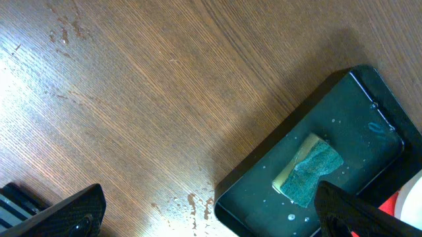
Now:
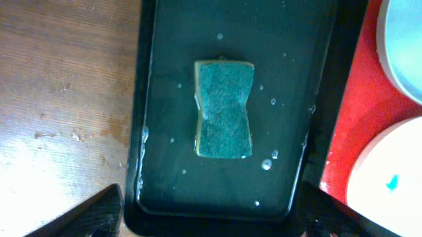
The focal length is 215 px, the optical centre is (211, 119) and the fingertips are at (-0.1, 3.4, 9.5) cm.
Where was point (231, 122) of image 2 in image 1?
[311, 183]
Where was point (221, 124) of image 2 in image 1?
[305, 180]
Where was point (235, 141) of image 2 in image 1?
[305, 195]
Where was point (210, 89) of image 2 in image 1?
[314, 157]
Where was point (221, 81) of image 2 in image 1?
[324, 157]
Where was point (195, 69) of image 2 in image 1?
[312, 138]
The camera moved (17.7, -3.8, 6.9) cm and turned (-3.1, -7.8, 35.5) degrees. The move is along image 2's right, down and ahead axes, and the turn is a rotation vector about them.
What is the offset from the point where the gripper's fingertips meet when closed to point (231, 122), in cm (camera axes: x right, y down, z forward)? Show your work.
Match in image 1: (311, 183)
Lens distortion: small
Without the rotation = (311, 183) rotated by (3.1, 7.8, -35.5) degrees = (364, 92)
Shift in x = 364 - 231 = 133 px
Pixels from centre = 364 - 211 = 153 px
Depth = (focal length × move right - pixels from centre × move ahead) / shift = (215 × 17.7 - 153 × 6.9) / 133 = (3805.5 - 1055.7) / 133 = 2749.8 / 133 = 20.7 cm
Right of the camera = (x - centre x) × depth / focal length = (231 - 211) × 20.7 / 215 = 1.9 cm
Down from the camera = (y - centre y) × depth / focal length = (122 - 119) × 20.7 / 215 = 0.3 cm
Offset = (right, down, depth) - fingertips = (1.9, 0.3, 20.7) - (-0.1, 3.4, 9.5) = (2.0, -3.1, 11.2) cm
Would closing now pinch that exact spot? no
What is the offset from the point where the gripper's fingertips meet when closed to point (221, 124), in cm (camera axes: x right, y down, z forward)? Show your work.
Match in image 1: (305, 180)
Lens distortion: small
Without the rotation = (305, 180) rotated by (3.1, 7.8, -35.5) degrees = (356, 93)
Shift in x = 356 - 221 = 135 px
Pixels from centre = 356 - 211 = 145 px
Depth = (focal length × move right - pixels from centre × move ahead) / shift = (215 × 17.7 - 145 × 6.9) / 135 = (3805.5 - 1000.5) / 135 = 2805 / 135 = 20.8 cm
Right of the camera = (x - centre x) × depth / focal length = (221 - 211) × 20.8 / 215 = 1.0 cm
Down from the camera = (y - centre y) × depth / focal length = (124 - 119) × 20.8 / 215 = 0.5 cm
Offset = (right, down, depth) - fingertips = (1.0, 0.5, 20.8) - (-0.1, 3.4, 9.5) = (1.1, -2.9, 11.3) cm
Would closing now pinch that exact spot? no
